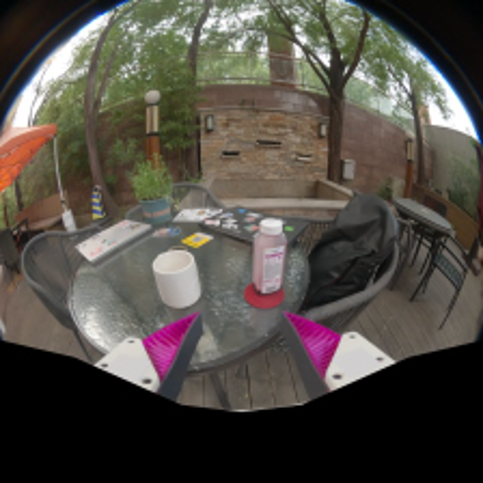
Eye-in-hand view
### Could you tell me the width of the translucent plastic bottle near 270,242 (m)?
0.065 metres

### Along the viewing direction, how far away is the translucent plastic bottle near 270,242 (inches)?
14.0 inches

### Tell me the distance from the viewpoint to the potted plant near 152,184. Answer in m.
0.694 metres

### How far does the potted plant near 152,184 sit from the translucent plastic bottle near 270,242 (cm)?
59.5 centimetres

